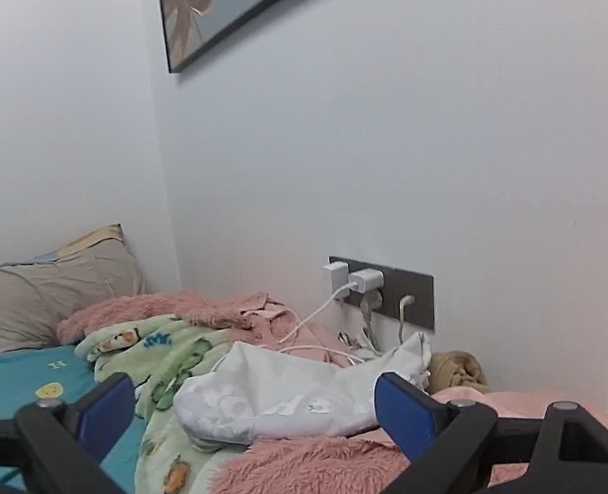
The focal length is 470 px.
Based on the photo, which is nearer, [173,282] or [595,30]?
[595,30]

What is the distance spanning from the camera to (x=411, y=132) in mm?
680

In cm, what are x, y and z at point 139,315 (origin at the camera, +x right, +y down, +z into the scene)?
(-38.8, 16.3, 105.6)

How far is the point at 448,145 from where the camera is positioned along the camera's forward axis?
2.061ft

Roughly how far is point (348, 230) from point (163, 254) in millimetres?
1007

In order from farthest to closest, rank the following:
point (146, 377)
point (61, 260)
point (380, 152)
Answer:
point (61, 260) → point (146, 377) → point (380, 152)

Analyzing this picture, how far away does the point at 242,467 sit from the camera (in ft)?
1.27

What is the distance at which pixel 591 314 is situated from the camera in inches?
19.25

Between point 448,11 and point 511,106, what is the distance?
16.1 cm

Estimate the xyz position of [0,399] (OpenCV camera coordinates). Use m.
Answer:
(-0.696, 0.351, 0.875)

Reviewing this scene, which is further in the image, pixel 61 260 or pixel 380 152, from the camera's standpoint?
pixel 61 260

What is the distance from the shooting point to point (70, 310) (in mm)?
1273

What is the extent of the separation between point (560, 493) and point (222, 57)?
118.7cm

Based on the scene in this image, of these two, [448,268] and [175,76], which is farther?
[175,76]

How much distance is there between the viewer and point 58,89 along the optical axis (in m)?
1.39

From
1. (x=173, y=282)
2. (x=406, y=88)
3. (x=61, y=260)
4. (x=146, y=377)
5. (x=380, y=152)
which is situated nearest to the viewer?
(x=406, y=88)

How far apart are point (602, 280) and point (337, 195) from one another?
0.50 metres

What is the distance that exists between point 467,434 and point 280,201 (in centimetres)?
95.3

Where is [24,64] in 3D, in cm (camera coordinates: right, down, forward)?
(-93.6, -64.5, 131.2)

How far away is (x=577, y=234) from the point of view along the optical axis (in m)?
0.49

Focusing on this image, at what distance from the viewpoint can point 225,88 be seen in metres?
1.12

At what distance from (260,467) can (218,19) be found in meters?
0.98

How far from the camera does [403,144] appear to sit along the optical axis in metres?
0.70
